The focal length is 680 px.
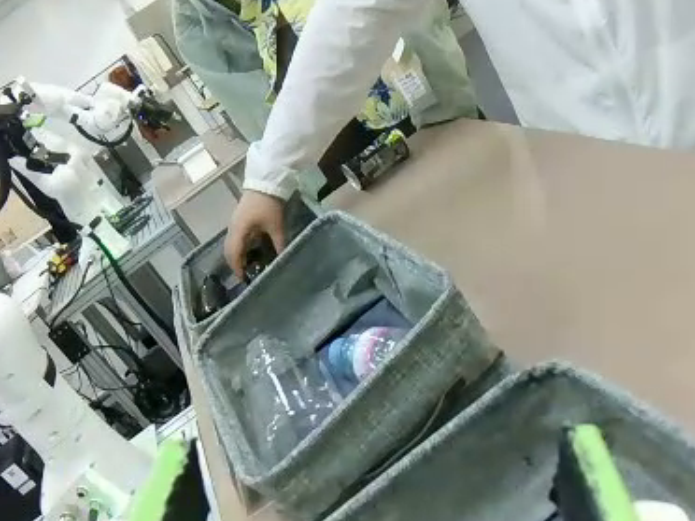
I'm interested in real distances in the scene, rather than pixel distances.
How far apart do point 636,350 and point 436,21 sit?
827mm

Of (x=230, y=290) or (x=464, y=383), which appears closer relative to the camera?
(x=464, y=383)

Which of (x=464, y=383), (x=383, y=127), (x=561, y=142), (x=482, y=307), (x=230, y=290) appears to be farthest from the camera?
(x=383, y=127)

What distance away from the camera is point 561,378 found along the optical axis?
39.0cm

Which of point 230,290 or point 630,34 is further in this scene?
point 230,290

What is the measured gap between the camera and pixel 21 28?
482.7 cm

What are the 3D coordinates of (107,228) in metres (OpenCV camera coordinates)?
(-0.863, -0.113, 2.321)

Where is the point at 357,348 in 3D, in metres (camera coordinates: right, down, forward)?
(0.009, 0.078, 0.596)

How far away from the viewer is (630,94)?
2.441 feet

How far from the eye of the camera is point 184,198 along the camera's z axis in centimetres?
228.3

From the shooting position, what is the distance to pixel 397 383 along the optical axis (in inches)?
18.55

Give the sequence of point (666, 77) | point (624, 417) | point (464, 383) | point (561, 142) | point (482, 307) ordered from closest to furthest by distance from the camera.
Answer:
point (624, 417) → point (464, 383) → point (482, 307) → point (666, 77) → point (561, 142)

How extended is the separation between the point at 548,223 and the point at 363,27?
1.168 feet

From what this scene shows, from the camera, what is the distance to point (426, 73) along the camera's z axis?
3.741 feet

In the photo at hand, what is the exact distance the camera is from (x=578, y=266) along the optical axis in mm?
605

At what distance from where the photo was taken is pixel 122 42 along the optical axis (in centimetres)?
522.1

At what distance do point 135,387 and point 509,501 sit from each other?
2.305m

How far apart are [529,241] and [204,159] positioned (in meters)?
1.871

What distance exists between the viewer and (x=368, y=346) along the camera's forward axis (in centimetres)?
58.5

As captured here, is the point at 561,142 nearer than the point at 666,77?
No

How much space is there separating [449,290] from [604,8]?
0.435 m

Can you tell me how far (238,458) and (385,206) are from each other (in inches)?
21.75

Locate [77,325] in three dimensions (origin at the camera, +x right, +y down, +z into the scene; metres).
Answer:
(-0.991, 0.240, 2.336)
